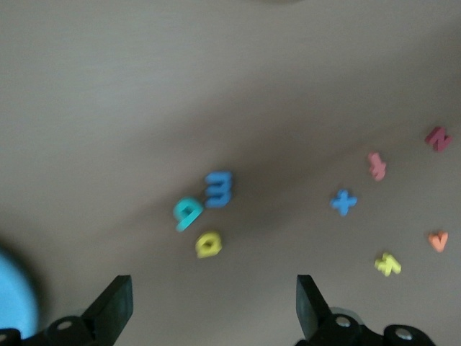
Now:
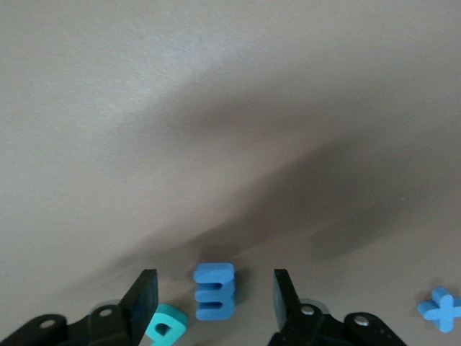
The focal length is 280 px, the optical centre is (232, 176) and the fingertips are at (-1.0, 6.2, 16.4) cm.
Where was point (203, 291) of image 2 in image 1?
[211, 189]
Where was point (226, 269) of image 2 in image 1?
[225, 174]
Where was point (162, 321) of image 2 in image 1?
[187, 206]
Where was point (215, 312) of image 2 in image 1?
[217, 202]
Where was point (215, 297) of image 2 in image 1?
[218, 192]
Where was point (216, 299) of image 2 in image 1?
[218, 193]
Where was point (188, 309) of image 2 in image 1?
[201, 201]
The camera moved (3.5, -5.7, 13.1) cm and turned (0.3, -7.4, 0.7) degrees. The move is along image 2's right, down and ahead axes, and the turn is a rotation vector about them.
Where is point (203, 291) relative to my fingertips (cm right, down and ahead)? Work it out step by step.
In image 1: (211, 189)
Lens distortion: small
Corrected for the turn = (211, 189) rotated by (-0.3, 7.4, -0.7) degrees = (247, 190)
Parallax in y = 190 - 291 = -101 px
Pixels from centre = 190 - 176 = 14 px
Depth = (focal length * move down - pixels from centre * move ahead) / parallax = (280 * (-5.7) - 14 * 13.1) / (-101) = (-1596 - 183.4) / (-101) = -1779.4 / (-101) = 17.6 cm
Right of the camera = (x - centre x) * depth / focal length = (203 - 232) * 17.6 / 280 = -1.8 cm
Down from the camera = (y - centre y) * depth / focal length = (291 - 176) * 17.6 / 280 = 7.2 cm
From the fingertips = (right, down, depth) - fingertips = (-1.8, 7.2, 17.6) - (-1.0, 6.2, 16.4) = (-0.8, 1.0, 1.2) cm
Between the fingers? maybe
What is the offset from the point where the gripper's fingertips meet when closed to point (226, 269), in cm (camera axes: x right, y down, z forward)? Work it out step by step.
In image 1: (225, 174)
Lens distortion: small
Corrected for the turn = (225, 174) rotated by (-0.3, 7.4, -0.7) degrees = (261, 175)
Parallax in y = 175 - 269 = -94 px
Pixels from centre = 175 - 176 = -1 px
Depth = (focal length * move down - pixels from centre * move ahead) / parallax = (280 * (-5.7) - (-1) * 13.1) / (-94) = (-1596 - (-13.1)) / (-94) = -1582.9 / (-94) = 16.8 cm
Right of the camera = (x - centre x) * depth / focal length = (226 - 232) * 16.8 / 280 = -0.4 cm
Down from the camera = (y - centre y) * depth / focal length = (269 - 176) * 16.8 / 280 = 5.6 cm
From the fingertips = (right, down, depth) - fingertips = (-0.4, 5.6, 16.8) - (-1.0, 6.2, 16.4) = (0.6, -0.6, 0.4) cm
Between the fingers? maybe
